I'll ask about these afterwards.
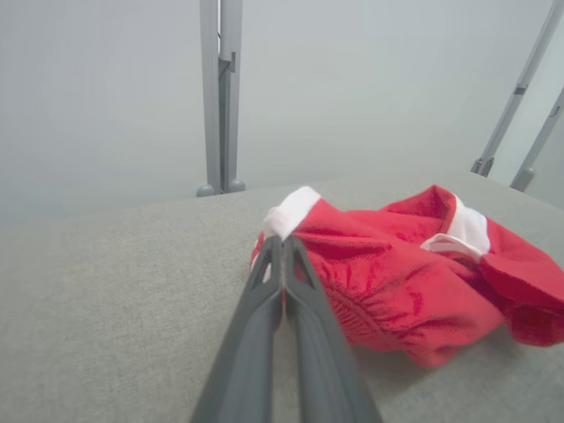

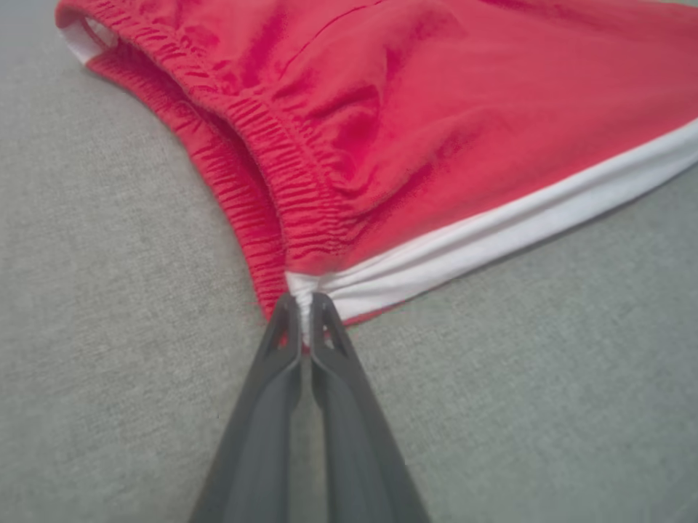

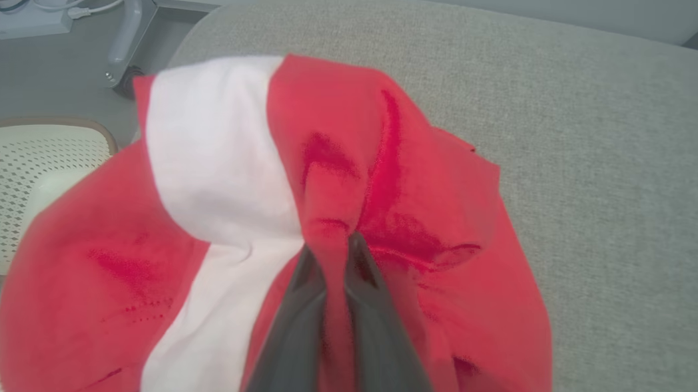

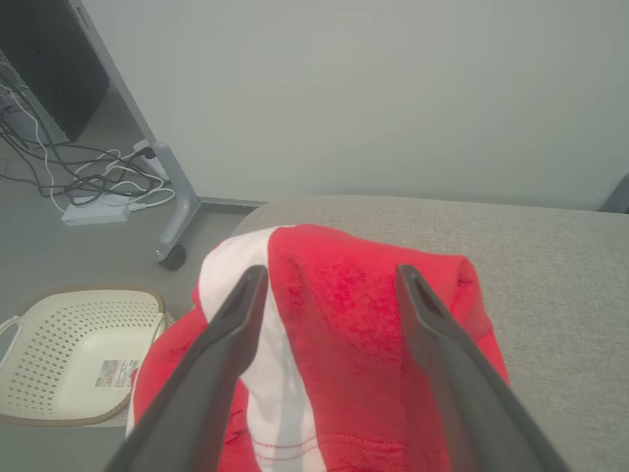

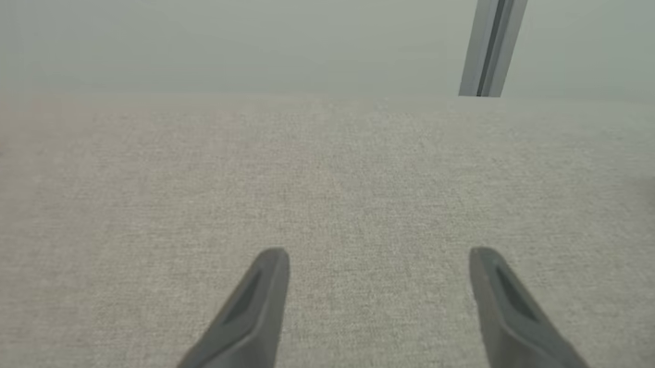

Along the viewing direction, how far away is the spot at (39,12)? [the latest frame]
approx. 58.0 centimetres
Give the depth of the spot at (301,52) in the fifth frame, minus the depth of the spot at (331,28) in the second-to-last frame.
16.1 centimetres
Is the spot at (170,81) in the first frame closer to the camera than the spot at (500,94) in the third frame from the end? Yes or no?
no
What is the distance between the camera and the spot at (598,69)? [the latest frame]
approx. 64.5 centimetres
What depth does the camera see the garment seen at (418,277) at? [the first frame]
approx. 14.1 centimetres
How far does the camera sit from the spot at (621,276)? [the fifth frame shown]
approx. 17.4 centimetres
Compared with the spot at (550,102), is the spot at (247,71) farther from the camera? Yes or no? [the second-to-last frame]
yes
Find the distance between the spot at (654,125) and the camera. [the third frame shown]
approx. 21.5 centimetres
